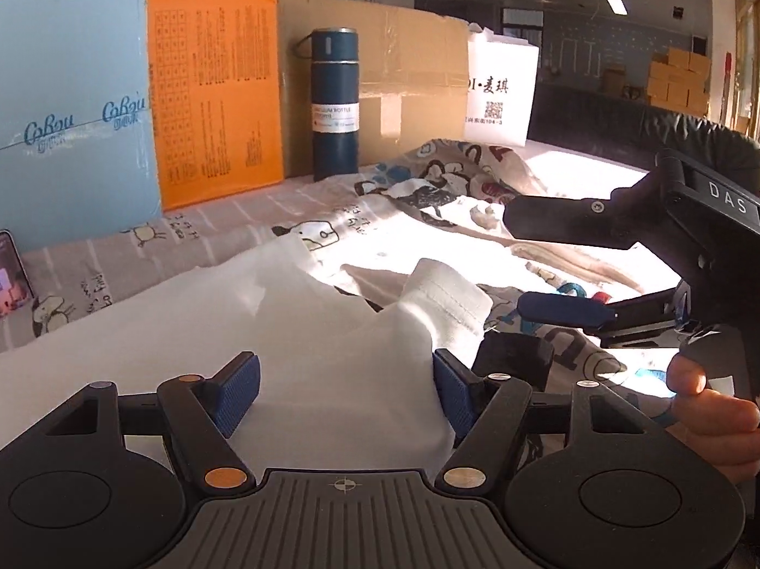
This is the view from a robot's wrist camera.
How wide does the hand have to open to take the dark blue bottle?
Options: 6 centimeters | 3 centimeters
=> 6 centimeters
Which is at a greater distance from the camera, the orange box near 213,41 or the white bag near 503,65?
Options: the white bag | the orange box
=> the white bag
